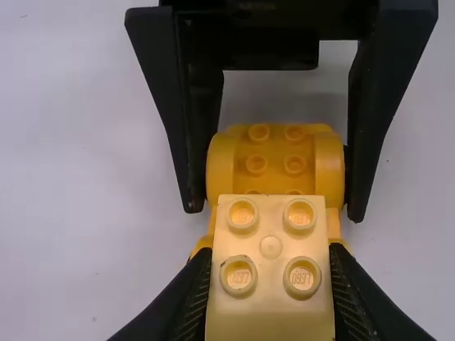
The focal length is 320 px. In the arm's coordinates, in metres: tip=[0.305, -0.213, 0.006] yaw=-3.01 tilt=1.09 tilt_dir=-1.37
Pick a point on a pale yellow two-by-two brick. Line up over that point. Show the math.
Pale yellow two-by-two brick: pixel (270, 245)
Spot straight below the gripper: (271, 263)
Gap right in the picture ~ 0.002 m
Gap up in the picture ~ 0.001 m
Picture right, in the arm's axes = (cos(yaw), sin(yaw)) = (cos(-3.01), sin(-3.01)) = (-0.991, -0.131)
Picture up, in the arm's axes = (-sin(yaw), cos(yaw)) = (0.131, -0.991)
Move = gap right * picture right + gap up * picture up = 0.002 * (-0.991, -0.131) + 0.001 * (0.131, -0.991) = (-0.002, -0.001) m
Target = tip + move = (0.305, -0.213) + (-0.002, -0.001) = (0.303, -0.214) m
Distance to move = sqrt((-0.002)**2 + (-0.001)**2) = 0.002 m
Lined up before moving (within 0.02 m)? 0.002 < 0.02, so yes
